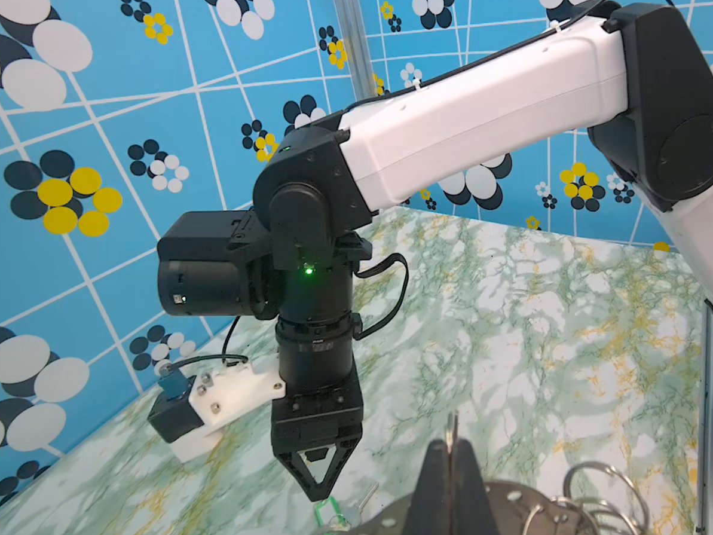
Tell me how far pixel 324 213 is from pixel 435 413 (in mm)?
358

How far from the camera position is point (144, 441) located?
62.4 cm

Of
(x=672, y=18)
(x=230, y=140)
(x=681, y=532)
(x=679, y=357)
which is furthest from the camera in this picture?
(x=230, y=140)

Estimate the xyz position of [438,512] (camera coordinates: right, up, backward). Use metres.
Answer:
(0.015, -0.040, -0.072)

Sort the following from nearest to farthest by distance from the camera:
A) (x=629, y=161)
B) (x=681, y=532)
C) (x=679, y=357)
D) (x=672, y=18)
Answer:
1. (x=672, y=18)
2. (x=629, y=161)
3. (x=681, y=532)
4. (x=679, y=357)

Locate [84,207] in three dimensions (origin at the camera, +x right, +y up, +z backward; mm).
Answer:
(-350, 80, -624)

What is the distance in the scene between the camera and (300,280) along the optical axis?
0.29 meters

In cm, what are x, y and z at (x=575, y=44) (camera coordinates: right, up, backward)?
(12.0, 11.6, -19.3)

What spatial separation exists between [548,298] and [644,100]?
0.46 m

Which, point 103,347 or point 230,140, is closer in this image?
point 103,347

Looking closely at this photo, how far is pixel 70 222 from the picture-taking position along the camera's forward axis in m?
0.62

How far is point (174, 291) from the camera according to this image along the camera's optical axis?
30.7cm

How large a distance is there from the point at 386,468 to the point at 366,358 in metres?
0.17

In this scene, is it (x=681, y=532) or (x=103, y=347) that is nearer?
(x=681, y=532)

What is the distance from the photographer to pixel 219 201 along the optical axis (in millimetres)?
755

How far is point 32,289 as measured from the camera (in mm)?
612

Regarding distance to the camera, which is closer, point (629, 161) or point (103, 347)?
point (629, 161)

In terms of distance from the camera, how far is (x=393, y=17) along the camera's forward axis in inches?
31.24

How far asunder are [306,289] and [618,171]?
0.23 metres

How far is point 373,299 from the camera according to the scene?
2.378 feet

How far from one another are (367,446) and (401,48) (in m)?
0.71

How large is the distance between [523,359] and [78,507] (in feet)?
1.84

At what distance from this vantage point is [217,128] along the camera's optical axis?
720mm
